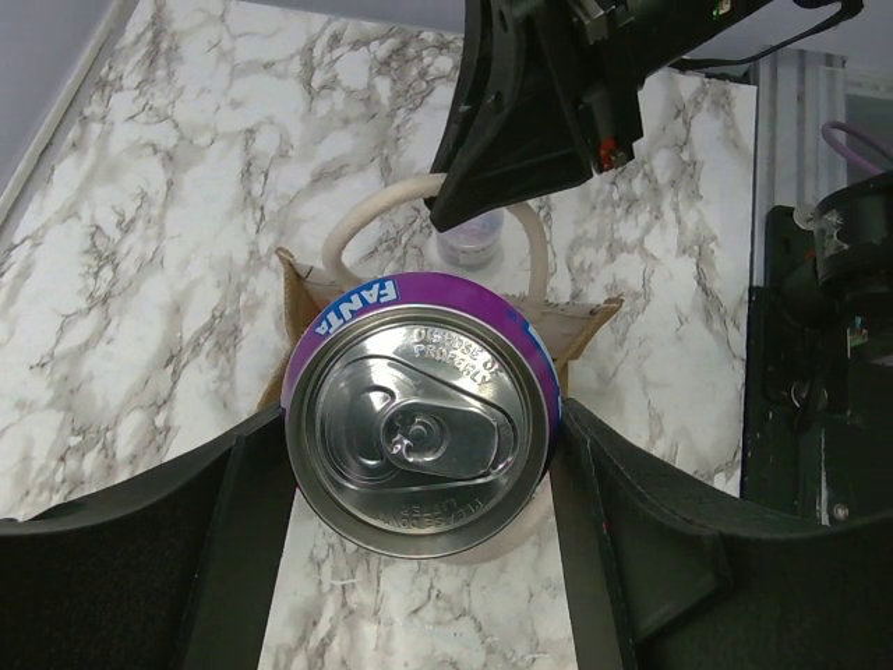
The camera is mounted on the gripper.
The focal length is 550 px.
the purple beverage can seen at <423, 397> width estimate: 6 cm
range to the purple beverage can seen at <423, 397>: 11 cm
